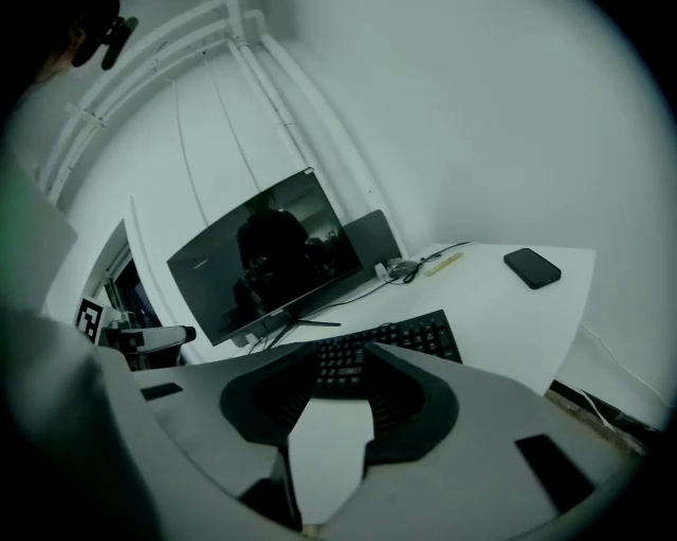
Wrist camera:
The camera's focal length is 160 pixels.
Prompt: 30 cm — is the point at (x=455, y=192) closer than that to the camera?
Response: no

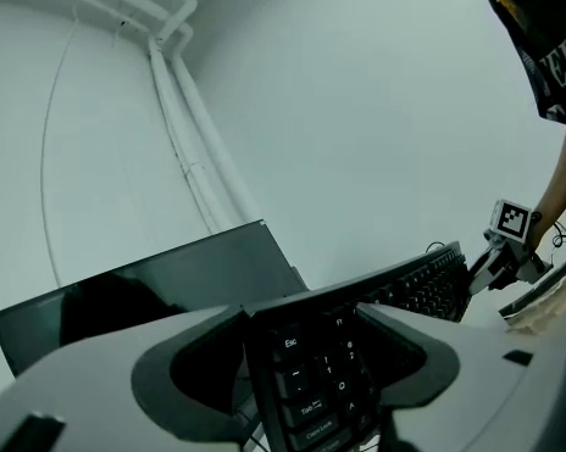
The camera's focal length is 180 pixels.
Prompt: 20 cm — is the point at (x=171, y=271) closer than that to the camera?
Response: no

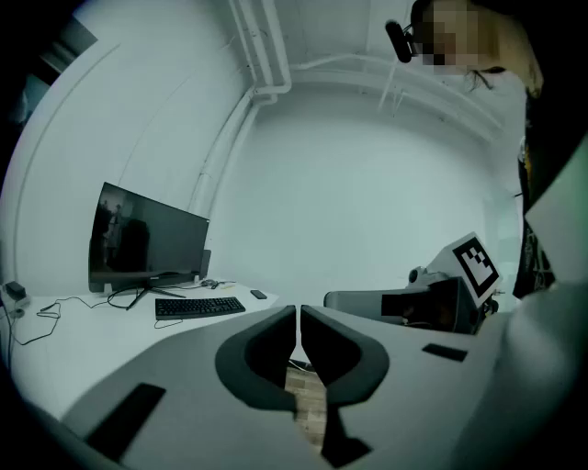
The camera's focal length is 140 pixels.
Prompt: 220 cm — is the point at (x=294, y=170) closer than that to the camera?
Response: yes

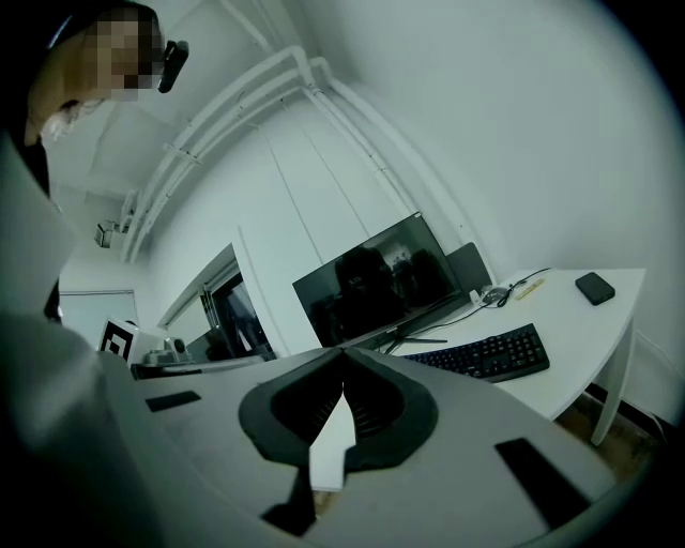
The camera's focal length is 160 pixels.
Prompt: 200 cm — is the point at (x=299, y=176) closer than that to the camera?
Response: yes

